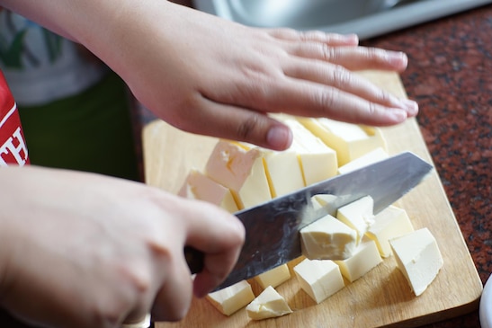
Query: Which object has the greater depth, the surface at (281, 83) or the surface at (42, 280)?
A: the surface at (281, 83)
B: the surface at (42, 280)
Result: A
Query: How far does the camera sit from the kitchen knife?
A: 0.64 meters
B: 0.30 meters
Result: A
Query: i need the depth for the surface at (273, 65)
A: 0.65 meters
B: 1.11 meters
Result: A
Query: Camera-to-surface at (299, 134) range?
A: 0.48 meters
B: 1.10 meters
C: 0.73 meters
Result: C
Query: how far away is the kitchen knife at pixel (301, 211) from the surface at (299, 134)
A: 0.17 meters
B: 0.10 meters
Result: B
